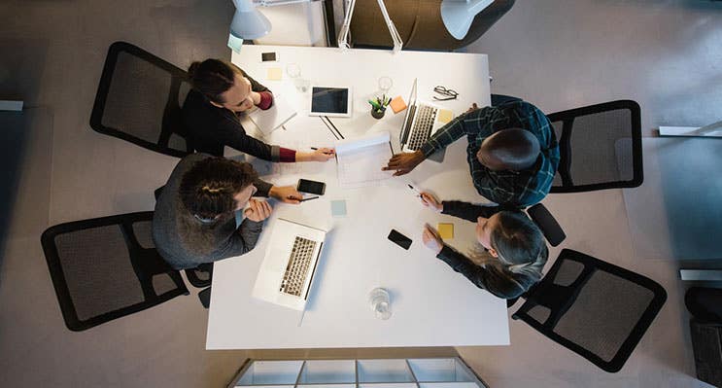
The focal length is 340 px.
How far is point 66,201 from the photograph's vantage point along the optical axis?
7.43ft

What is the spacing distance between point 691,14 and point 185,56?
3.98m

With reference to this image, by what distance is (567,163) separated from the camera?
1728 mm

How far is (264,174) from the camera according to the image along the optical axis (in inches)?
63.9

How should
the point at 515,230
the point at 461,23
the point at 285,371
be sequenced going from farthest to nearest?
the point at 285,371, the point at 515,230, the point at 461,23

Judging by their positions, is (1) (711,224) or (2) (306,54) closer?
(2) (306,54)

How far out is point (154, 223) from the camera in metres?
1.47

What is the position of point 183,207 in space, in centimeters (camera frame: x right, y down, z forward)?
(-72, 5, 137)

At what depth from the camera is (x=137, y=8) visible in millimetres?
2529

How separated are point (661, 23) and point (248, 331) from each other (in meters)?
3.71

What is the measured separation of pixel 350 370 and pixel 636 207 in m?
2.29

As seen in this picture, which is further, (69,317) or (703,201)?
(703,201)

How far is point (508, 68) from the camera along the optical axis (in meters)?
2.60

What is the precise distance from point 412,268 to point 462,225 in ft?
1.05

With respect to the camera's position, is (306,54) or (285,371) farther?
(285,371)

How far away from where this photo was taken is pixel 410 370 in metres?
2.06

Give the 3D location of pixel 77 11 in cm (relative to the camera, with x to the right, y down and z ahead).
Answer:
(-208, -134, 250)

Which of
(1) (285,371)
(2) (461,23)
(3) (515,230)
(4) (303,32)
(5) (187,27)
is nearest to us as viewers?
(2) (461,23)

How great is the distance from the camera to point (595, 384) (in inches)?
90.0

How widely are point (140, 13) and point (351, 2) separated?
2.18m

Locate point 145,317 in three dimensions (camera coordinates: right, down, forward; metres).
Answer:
(-1.39, 0.80, 2.20)

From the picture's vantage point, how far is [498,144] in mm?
1352

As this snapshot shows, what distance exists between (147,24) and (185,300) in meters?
2.01
